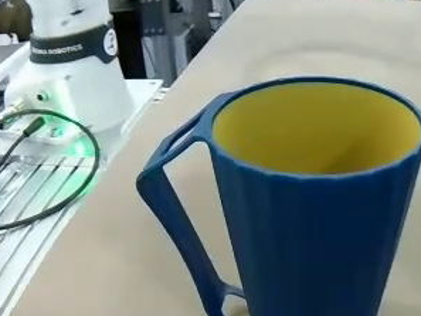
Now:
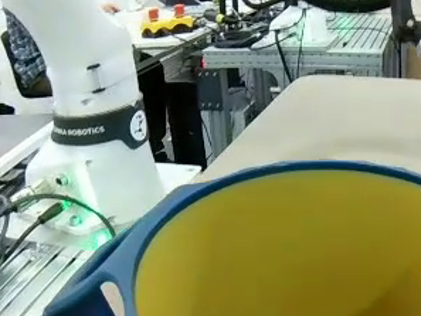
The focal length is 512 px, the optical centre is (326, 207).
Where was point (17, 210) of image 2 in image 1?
[3, 127]
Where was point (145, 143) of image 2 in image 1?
[115, 59]
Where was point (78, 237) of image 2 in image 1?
[59, 146]
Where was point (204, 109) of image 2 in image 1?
[147, 35]
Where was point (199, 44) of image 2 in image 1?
out of view
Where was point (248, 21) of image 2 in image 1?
out of view
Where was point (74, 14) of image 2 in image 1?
out of view
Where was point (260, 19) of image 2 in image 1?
out of view
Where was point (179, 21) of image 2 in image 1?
out of view
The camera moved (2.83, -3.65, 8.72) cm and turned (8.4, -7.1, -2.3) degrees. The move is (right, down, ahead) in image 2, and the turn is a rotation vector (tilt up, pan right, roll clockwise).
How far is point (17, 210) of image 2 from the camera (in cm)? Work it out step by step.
Match in image 1: (3, 127)
Lens distortion: too large to triangulate
Depth by eye ≈ 55.0 cm
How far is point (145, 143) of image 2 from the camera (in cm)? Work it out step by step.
Match in image 1: (115, 59)
Lens distortion: too large to triangulate
Depth by eye ≈ 62.5 cm
